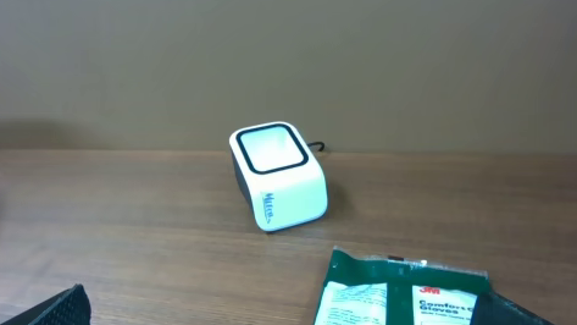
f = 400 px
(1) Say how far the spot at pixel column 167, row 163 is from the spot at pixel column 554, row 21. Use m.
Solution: 0.582 m
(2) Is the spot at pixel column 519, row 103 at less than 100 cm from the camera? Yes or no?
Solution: yes
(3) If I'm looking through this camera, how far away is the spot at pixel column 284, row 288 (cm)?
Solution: 36.5 cm
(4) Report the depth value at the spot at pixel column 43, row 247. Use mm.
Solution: 455 mm
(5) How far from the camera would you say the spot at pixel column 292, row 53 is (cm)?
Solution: 58.4 cm
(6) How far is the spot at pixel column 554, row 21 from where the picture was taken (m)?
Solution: 0.497 m
